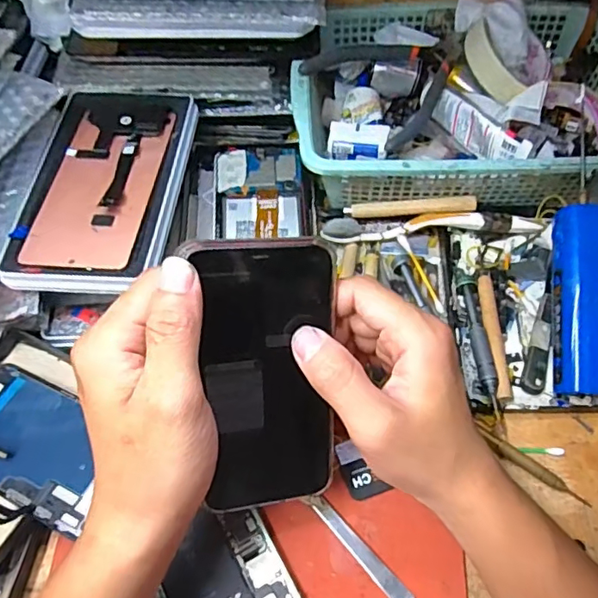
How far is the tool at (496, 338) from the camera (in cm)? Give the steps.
Edges: (482, 273), (507, 403)
True size across the view: about 9.8 cm
Size in the image = sqrt((507 - 482)^2 + (403 - 273)^2) = 132 px
Focal length: about 530 px
Depth = focal length * true size / size in the image = 530 * 9.8 / 132 = 39.3 cm
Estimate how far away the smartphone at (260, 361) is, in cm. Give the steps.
Edges: (255, 239), (283, 502)
True size across the view: about 13.9 cm
Size in the image = sqrt((283 - 255)^2 + (502 - 239)^2) = 264 px
Depth = focal length * true size / size in the image = 530 * 13.9 / 264 = 27.9 cm
